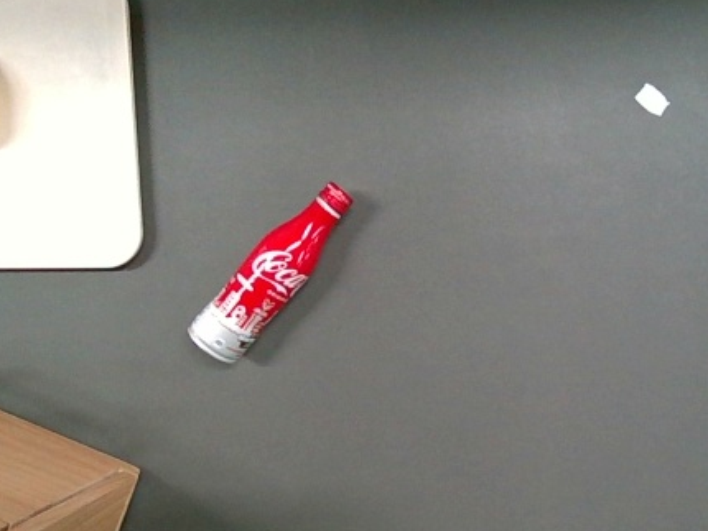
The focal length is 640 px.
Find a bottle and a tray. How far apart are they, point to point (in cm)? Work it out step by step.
Bottle: at (277, 268), depth ≈ 54.5 cm
Tray: at (38, 194), depth ≈ 58.6 cm
Gap in the image plane ≈ 24.7 cm
Depth gap = 58.6 - 54.5 = 4.1 cm
Total distance = sqrt(gap in the image plane^2 + depth gap^2) = sqrt(24.7^2 + 4.1^2) = 25.0 cm
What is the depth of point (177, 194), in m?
0.59
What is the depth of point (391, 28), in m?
0.57
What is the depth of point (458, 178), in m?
0.58
